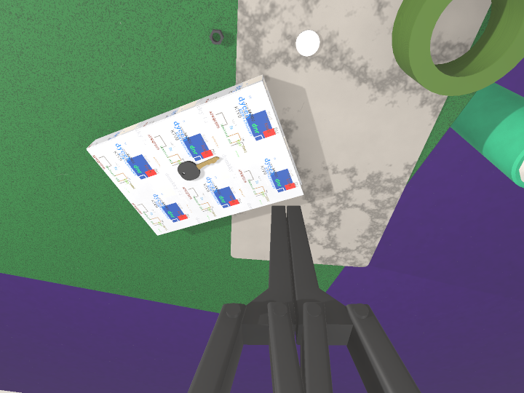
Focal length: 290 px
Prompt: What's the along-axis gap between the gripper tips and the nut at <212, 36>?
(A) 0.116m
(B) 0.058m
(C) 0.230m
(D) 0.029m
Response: C

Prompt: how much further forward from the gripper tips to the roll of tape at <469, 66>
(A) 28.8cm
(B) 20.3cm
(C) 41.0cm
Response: B

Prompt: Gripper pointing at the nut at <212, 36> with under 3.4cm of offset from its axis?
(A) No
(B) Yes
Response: A

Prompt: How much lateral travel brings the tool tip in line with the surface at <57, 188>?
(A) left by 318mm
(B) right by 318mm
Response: A

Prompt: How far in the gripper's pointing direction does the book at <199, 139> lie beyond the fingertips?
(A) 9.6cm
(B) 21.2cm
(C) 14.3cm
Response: B

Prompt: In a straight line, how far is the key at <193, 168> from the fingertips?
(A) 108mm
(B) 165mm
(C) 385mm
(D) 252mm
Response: D

